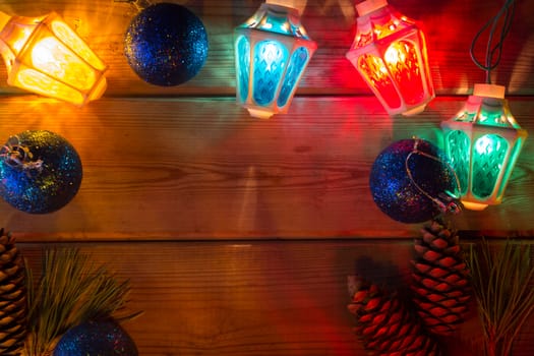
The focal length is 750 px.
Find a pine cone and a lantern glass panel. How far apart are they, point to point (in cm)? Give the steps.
Pine cone: at (440, 279), depth ≈ 40.9 cm
Lantern glass panel: at (243, 66), depth ≈ 39.7 cm
Offset in the image plane ≈ 15.8 cm
Depth offset = 40.9 - 39.7 = 1.2 cm
Total distance = √(offset in the image plane² + depth offset²) = √(15.8² + 1.2²) = 15.8 cm
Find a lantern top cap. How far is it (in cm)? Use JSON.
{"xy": [489, 91], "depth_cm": 41.0}
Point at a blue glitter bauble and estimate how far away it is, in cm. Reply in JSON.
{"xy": [404, 187], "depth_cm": 39.1}
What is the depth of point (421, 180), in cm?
38.8
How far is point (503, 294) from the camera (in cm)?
42.2
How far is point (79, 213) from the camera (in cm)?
43.6
